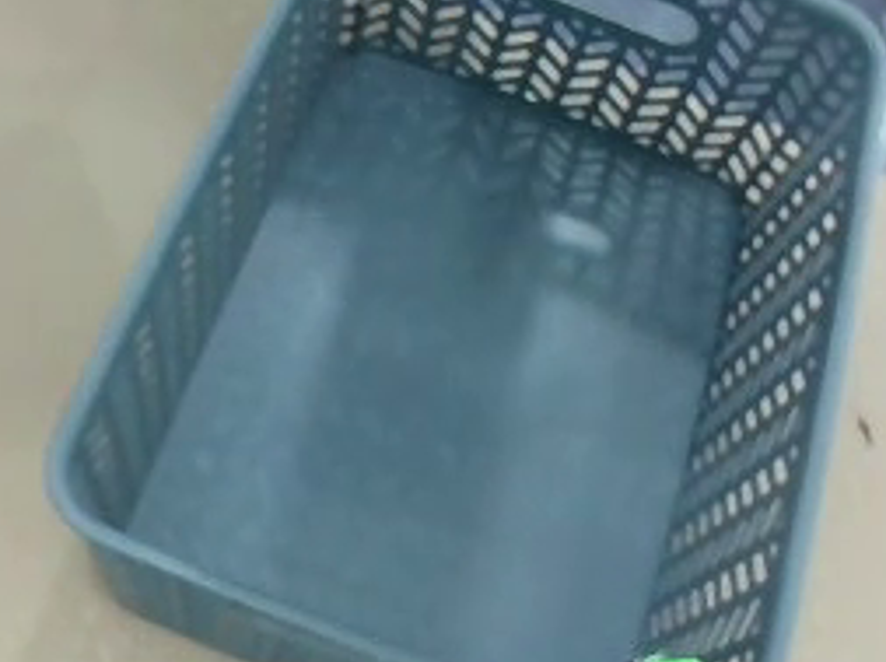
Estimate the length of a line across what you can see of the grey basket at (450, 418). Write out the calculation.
Physical size ≈ 22.1 cm
Edge pixels: (181, 192), (829, 439)
Size in pixels = √((829 - 181)² + (439 - 192)²) = 693 px
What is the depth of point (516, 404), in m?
0.511
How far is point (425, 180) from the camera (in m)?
0.547
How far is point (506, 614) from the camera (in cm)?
47.6
